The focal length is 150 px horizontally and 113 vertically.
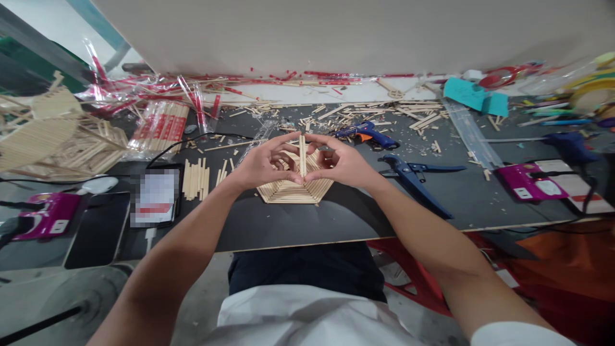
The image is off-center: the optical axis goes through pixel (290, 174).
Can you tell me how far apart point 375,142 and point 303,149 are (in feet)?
0.757

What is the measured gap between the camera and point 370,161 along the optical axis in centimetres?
35.4

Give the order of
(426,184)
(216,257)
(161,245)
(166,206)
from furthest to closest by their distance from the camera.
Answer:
1. (216,257)
2. (426,184)
3. (166,206)
4. (161,245)

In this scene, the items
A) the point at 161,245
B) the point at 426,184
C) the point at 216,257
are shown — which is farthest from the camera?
the point at 216,257

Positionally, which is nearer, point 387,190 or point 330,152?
point 387,190

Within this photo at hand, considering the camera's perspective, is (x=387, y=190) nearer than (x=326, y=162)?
Yes

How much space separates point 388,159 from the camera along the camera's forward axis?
0.344 m

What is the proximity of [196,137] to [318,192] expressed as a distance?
0.335m

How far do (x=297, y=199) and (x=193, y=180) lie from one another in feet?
0.719

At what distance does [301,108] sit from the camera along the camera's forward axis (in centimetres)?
42.5

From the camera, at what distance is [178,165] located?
1.092ft

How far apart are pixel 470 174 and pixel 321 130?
1.185ft

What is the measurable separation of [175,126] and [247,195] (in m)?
0.288

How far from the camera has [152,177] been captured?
0.316 metres

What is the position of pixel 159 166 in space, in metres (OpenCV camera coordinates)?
(-0.280, -0.023, 0.326)

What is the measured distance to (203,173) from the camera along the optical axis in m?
0.329

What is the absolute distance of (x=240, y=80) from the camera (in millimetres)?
451

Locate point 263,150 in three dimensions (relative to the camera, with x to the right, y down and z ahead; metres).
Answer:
(-0.040, -0.048, 0.230)

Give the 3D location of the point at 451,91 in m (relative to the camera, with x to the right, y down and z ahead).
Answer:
(0.462, -0.314, 0.436)

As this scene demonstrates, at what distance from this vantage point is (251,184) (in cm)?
23.8

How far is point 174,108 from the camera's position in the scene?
15.16 inches

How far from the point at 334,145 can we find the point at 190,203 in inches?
12.08

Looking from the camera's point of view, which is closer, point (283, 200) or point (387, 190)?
point (387, 190)
